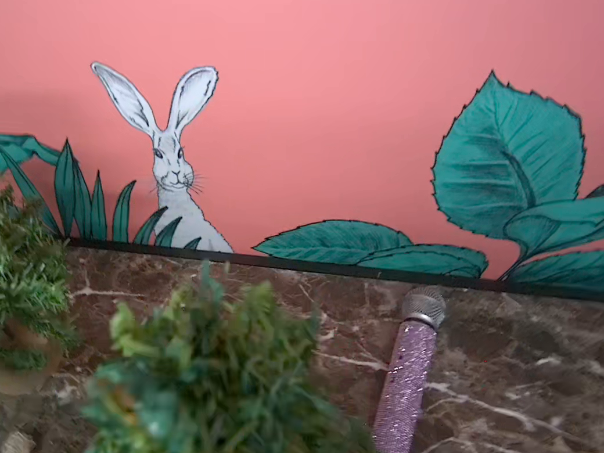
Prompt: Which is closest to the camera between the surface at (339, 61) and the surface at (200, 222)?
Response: Should be the surface at (339, 61).

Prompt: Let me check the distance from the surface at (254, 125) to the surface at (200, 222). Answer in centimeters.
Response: Around 19.5cm, point to point.

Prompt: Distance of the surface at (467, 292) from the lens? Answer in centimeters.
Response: It's about 61.5cm away.

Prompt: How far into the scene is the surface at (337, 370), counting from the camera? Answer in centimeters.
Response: It's about 51.7cm away.

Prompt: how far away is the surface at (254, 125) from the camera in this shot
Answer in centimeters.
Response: Roughly 51.8cm from the viewpoint.

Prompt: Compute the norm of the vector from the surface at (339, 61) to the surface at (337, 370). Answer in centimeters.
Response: About 34.5cm.

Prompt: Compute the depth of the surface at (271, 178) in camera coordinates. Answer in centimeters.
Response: 57.1cm.

